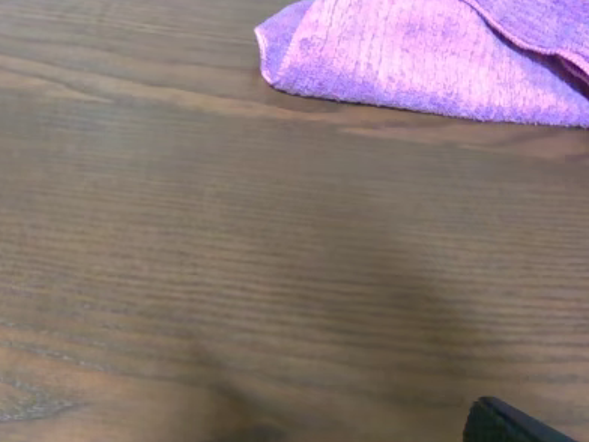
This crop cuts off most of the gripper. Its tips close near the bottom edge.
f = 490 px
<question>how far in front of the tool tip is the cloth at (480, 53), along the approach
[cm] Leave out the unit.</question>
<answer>24.5</answer>
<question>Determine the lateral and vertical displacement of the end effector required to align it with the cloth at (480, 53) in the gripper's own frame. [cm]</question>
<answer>15.3 right, then 6.1 up</answer>
